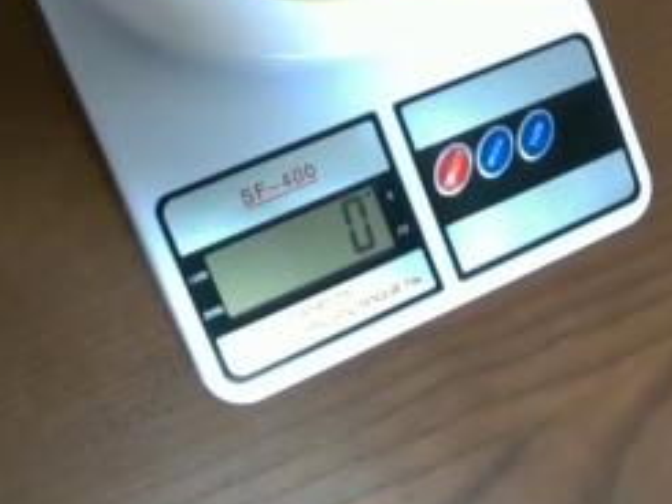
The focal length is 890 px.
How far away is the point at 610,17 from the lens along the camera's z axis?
29.8 centimetres

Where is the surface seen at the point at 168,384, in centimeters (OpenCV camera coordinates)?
(-4.8, 3.8, 25.7)

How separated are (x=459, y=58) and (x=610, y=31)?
0.229 feet

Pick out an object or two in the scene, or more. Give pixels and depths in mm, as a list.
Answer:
- display (308, 250): 250 mm

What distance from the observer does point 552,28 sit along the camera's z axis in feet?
0.88

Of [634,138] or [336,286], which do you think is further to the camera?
[634,138]

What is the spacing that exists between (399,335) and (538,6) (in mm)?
109

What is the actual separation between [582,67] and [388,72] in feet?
0.21

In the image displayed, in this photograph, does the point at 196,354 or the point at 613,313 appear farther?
the point at 613,313

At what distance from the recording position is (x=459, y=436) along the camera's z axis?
274 millimetres

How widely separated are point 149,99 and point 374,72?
6.3cm

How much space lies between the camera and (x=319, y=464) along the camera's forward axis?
26.4 centimetres

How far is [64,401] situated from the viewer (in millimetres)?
251

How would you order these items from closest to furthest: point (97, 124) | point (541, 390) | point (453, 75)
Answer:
1. point (97, 124)
2. point (453, 75)
3. point (541, 390)

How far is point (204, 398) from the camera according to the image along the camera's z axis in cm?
25.9

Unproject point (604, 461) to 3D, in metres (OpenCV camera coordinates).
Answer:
(0.086, 0.067, 0.283)

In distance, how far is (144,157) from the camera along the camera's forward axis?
0.24 m

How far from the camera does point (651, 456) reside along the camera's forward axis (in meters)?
0.29
